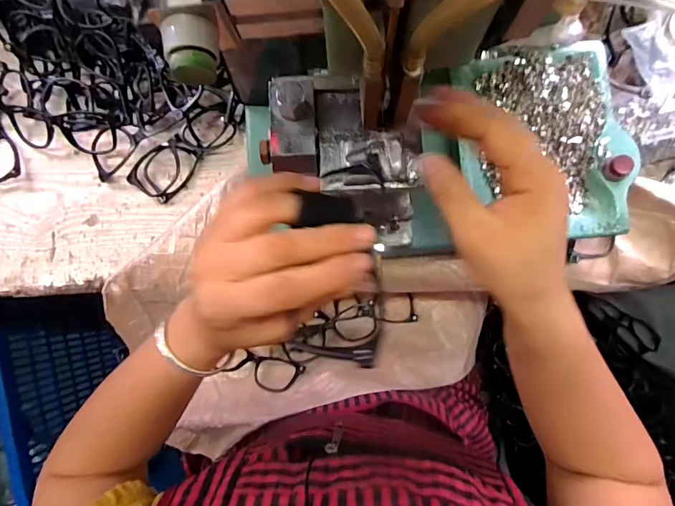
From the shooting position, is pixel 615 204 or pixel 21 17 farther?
pixel 21 17

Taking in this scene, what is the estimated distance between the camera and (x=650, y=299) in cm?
71.0

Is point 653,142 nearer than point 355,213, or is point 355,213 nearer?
point 355,213

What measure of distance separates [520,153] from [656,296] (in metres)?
0.676

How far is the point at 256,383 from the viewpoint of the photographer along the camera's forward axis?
530 mm

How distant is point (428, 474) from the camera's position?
0.972ft

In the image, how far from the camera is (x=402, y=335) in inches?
21.95

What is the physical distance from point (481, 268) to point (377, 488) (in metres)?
0.168

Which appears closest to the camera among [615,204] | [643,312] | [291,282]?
[291,282]

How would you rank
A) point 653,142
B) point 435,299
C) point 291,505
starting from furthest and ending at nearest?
point 435,299 → point 653,142 → point 291,505

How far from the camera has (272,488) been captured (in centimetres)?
29.3

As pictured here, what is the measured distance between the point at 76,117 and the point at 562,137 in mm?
521

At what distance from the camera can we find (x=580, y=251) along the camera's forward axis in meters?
0.444

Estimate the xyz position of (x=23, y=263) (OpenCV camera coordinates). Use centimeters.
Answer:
(-35.9, 1.2, 47.1)

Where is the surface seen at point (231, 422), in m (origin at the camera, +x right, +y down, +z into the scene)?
(-0.122, 0.196, 0.477)

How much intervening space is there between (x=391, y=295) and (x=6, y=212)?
48.3 centimetres

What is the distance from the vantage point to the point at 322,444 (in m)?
0.326

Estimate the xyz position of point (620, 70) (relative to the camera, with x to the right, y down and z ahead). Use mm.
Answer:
(317, -204, 460)

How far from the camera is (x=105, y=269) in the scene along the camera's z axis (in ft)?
1.534

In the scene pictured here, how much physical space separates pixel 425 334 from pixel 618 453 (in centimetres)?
26.4

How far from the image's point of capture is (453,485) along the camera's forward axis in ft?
0.950

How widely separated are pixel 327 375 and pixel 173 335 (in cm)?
25.5

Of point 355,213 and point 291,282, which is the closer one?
point 291,282
